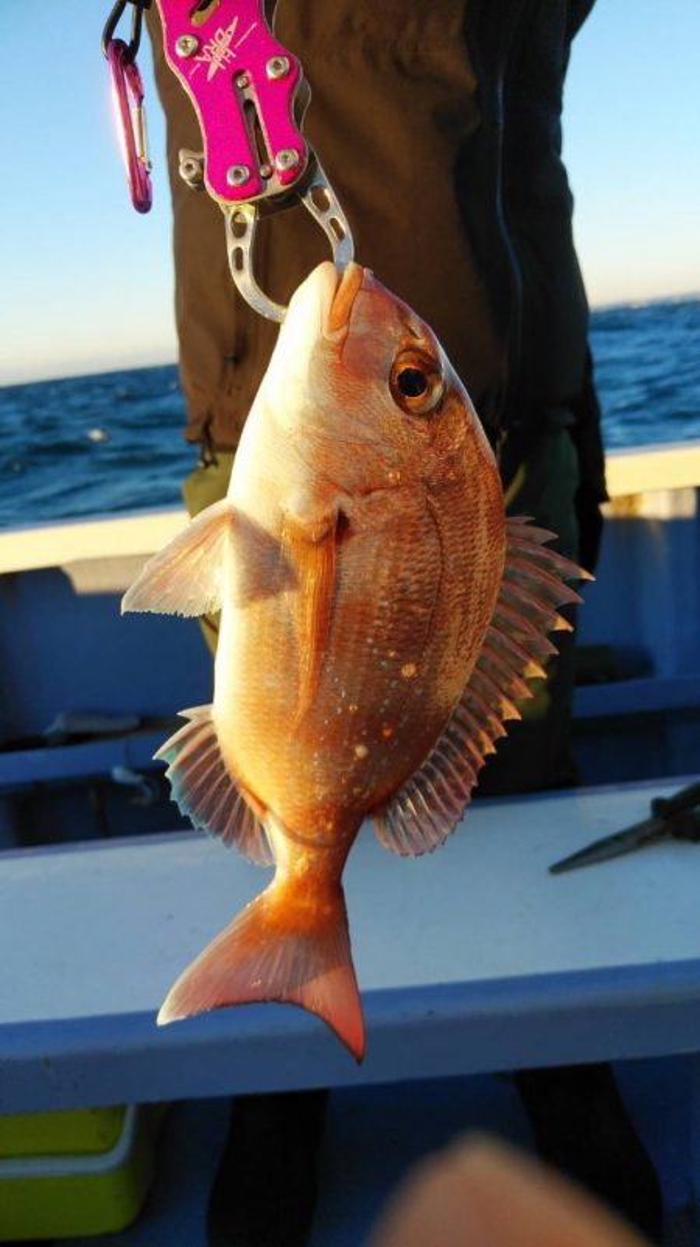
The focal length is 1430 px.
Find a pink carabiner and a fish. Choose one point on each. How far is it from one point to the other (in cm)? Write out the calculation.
Pink carabiner: pixel (131, 122), depth ≈ 45.3 cm
Fish: pixel (347, 635), depth ≈ 41.4 cm
Offset across the image ≈ 17.6 cm
Depth offset = 45.3 − 41.4 = 3.9 cm
Total distance = √(offset across the image² + depth offset²) = √(17.6² + 3.9²) = 18.0 cm
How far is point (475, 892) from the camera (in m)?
0.610
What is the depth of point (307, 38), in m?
0.554
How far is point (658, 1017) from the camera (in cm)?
52.5
